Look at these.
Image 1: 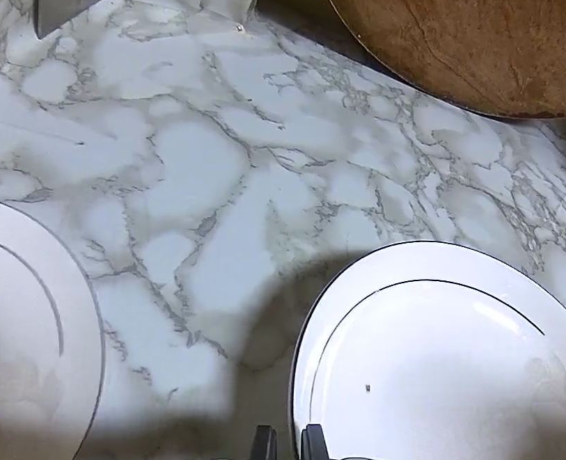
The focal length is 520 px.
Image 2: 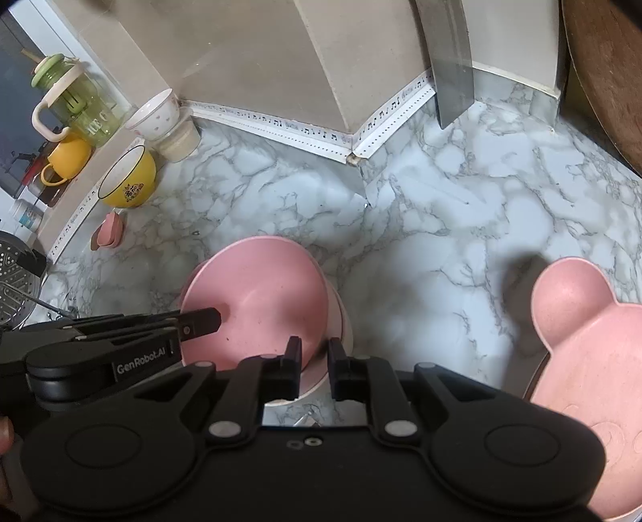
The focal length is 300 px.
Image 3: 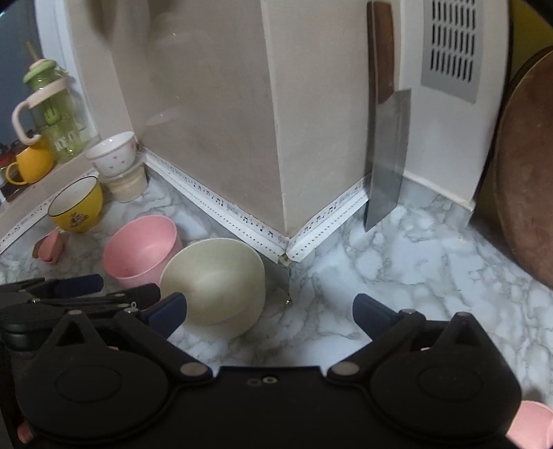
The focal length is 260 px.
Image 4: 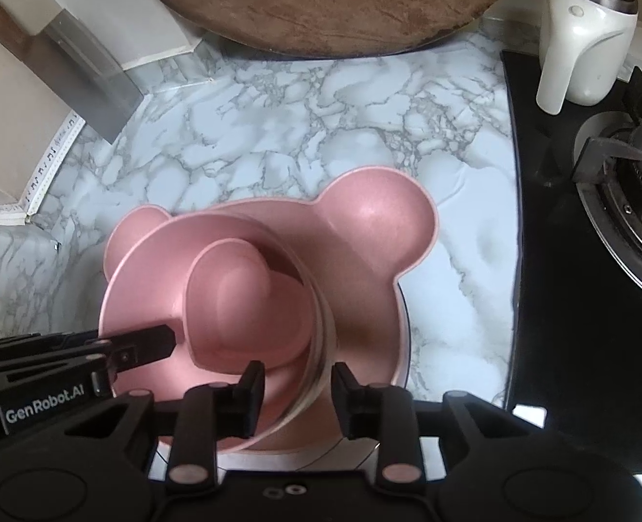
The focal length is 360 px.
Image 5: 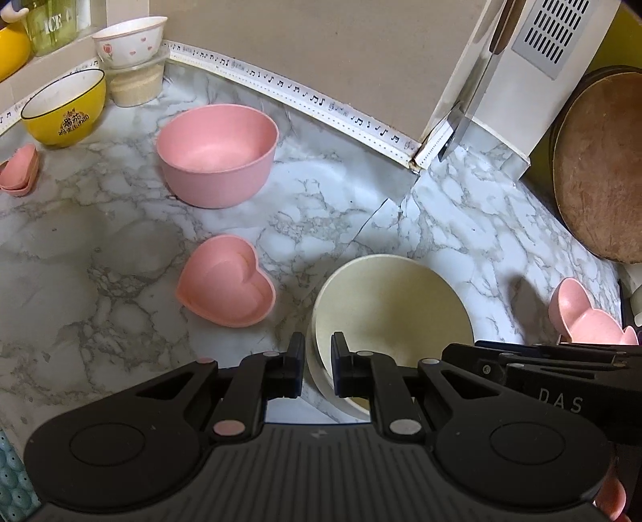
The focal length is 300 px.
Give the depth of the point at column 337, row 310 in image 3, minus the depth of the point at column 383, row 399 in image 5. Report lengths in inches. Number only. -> 7.9
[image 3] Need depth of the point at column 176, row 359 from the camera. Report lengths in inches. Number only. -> 2.4
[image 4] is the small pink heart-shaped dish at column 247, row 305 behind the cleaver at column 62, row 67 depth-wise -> nope
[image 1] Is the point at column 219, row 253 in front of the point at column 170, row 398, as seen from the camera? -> nope
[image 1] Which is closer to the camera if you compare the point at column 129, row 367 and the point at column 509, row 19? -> point at column 129, row 367
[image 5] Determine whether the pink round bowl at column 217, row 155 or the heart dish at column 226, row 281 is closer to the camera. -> heart dish
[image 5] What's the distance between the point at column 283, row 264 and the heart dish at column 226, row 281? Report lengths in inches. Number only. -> 2.0
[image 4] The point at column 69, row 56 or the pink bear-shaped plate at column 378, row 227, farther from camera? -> point at column 69, row 56
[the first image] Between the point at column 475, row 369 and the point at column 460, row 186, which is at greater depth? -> point at column 460, row 186
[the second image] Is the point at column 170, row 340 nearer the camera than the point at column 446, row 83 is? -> yep
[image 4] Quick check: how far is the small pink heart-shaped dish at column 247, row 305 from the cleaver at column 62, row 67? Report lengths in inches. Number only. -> 16.1
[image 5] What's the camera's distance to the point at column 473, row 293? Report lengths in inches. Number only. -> 11.1
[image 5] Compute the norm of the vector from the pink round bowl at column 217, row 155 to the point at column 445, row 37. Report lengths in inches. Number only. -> 10.0
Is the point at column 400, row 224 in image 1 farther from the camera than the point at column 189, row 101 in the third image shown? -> yep
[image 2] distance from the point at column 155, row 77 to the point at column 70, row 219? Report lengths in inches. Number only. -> 13.8
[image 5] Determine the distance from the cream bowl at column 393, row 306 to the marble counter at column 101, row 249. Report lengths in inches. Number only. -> 9.9
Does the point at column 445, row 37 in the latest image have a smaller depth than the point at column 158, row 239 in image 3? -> yep
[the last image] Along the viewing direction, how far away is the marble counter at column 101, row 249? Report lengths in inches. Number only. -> 8.6
